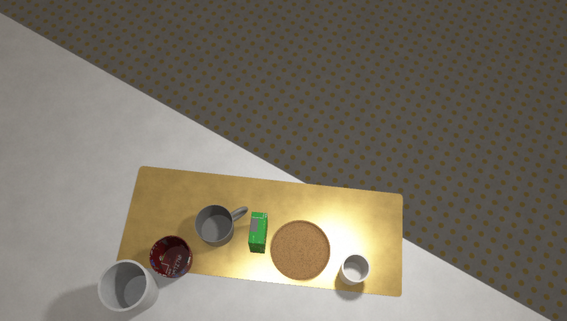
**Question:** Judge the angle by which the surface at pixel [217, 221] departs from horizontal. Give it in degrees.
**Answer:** 0

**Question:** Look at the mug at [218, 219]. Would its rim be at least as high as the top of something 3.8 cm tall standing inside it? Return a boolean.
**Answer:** true

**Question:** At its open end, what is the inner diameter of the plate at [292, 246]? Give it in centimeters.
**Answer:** 12.7

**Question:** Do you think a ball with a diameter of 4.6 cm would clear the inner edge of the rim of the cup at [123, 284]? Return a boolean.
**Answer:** true

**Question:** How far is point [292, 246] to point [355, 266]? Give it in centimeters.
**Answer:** 14.4

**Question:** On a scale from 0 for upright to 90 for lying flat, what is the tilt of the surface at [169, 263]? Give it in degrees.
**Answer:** 90

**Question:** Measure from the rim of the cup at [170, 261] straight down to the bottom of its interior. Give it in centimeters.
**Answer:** 6.8

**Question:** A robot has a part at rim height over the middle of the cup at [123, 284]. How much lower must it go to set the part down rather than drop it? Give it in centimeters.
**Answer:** 11.8

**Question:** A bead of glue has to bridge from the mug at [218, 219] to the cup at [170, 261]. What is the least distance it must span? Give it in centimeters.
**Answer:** 2.8

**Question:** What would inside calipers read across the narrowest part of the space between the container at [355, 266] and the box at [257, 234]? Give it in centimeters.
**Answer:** 16.3

